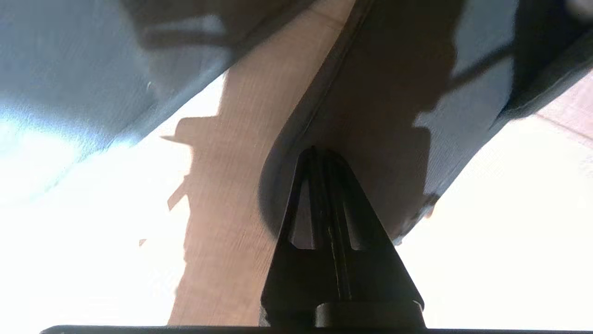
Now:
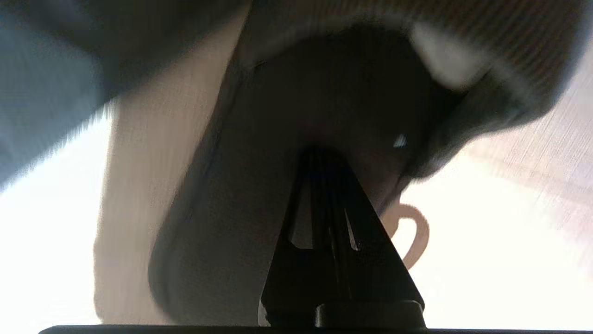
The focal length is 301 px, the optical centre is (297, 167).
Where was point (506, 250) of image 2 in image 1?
[554, 229]
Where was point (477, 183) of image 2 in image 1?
[537, 165]
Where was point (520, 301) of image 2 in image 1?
[561, 278]
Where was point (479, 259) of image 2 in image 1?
[528, 233]
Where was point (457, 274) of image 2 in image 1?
[507, 245]
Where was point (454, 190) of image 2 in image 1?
[516, 169]
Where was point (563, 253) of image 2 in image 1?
out of view
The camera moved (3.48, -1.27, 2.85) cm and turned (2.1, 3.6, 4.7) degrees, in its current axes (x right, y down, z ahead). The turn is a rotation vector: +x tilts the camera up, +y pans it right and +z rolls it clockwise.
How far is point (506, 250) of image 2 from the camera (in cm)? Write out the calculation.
Same point in image 1: (554, 229)
Lens distortion: small
Without the rotation = (554, 229) rotated by (-2.1, -3.6, -4.7) degrees = (529, 218)
Parallax in y = 218 − 250 = -32 px
Pixels from centre = 218 − 167 = 51 px
Depth = (focal length × move down − pixels from centre × move ahead) / parallax = (301 × (-1.27) − 51 × 2.85) / (-32) = (-382.27 − 145.35) / (-32) = -527.62 / (-32) = 16.5 cm
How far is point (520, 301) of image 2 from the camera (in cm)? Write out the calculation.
Same point in image 1: (561, 278)
Lens distortion: small
Without the rotation = (561, 278) rotated by (-2.1, -3.6, -4.7) degrees = (540, 264)
Parallax in y = 264 − 301 = -37 px
Pixels from centre = 264 − 167 = 97 px
Depth = (focal length × move down − pixels from centre × move ahead) / parallax = (301 × (-1.27) − 97 × 2.85) / (-37) = (-382.27 − 276.45) / (-37) = -658.72 / (-37) = 17.8 cm
